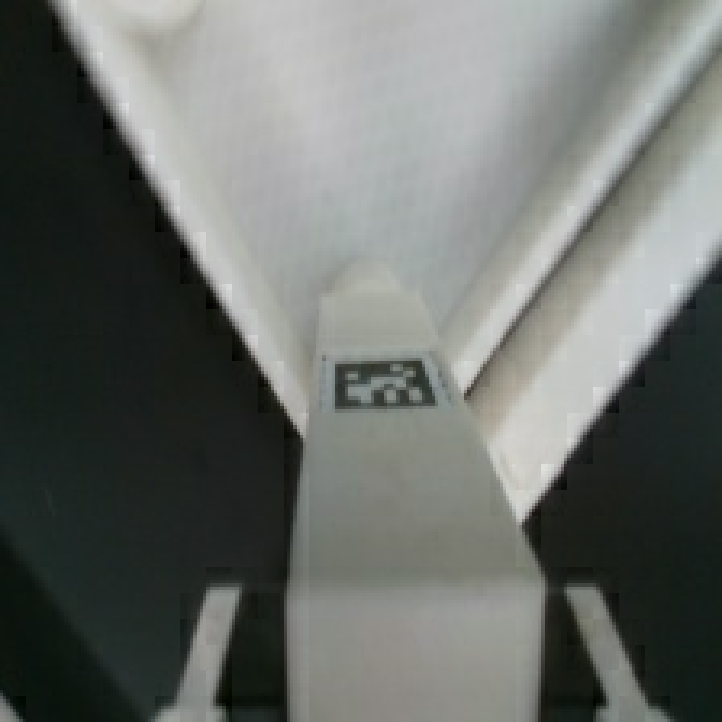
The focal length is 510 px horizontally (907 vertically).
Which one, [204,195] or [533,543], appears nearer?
[204,195]

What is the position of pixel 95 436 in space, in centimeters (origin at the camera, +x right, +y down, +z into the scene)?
(-10.4, 1.8, 19.7)

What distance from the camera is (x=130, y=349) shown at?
0.19 metres

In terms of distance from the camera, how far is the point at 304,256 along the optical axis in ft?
0.61

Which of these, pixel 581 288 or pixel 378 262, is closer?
pixel 581 288

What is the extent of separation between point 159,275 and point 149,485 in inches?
1.88

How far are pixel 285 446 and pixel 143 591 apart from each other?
6.8 centimetres

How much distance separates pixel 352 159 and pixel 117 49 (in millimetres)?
76

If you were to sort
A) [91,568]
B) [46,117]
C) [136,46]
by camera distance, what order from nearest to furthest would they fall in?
[136,46] < [46,117] < [91,568]

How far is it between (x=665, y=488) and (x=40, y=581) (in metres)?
0.26

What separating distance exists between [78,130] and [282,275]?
0.07 m

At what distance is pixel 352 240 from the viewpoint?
0.613 feet

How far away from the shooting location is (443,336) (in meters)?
0.19

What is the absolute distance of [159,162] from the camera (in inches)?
6.08

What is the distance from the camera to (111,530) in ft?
0.67

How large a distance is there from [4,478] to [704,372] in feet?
0.91

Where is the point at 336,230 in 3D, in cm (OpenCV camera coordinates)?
(-1.1, -2.6, 18.6)

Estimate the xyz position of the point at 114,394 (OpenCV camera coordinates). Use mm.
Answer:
(-96, 8, 194)

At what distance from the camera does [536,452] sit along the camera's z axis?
0.17 meters

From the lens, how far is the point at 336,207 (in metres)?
0.18

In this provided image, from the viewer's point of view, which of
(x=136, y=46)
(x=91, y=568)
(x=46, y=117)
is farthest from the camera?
(x=91, y=568)

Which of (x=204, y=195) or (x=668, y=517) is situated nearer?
(x=204, y=195)

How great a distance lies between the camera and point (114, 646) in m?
0.21
